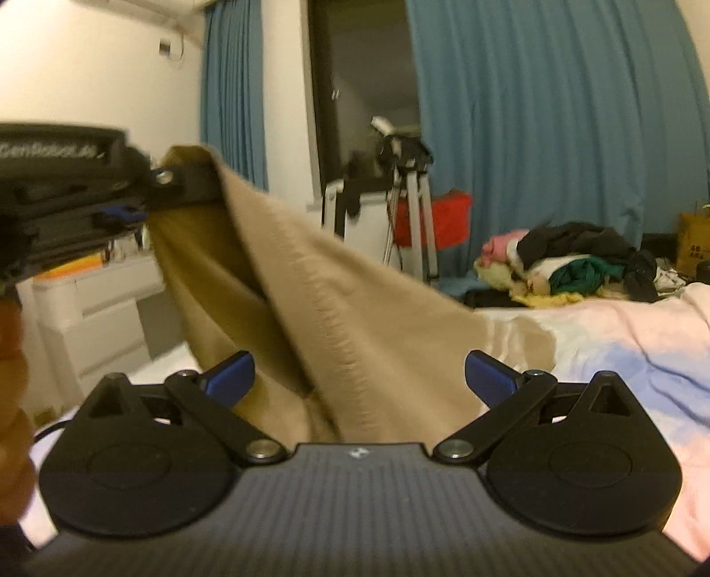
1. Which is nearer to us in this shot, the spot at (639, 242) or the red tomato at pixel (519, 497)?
This photo doesn't show any red tomato.
2. Give a pixel on the bed, and its distance along the optical axis in m.
(621, 337), 0.38 metres
3. Where in the image can you see the red bag?
(435, 218)
4. From this vantage point, how far off is the spot at (536, 278)? No need to be exact.
Close to 1.02 metres.
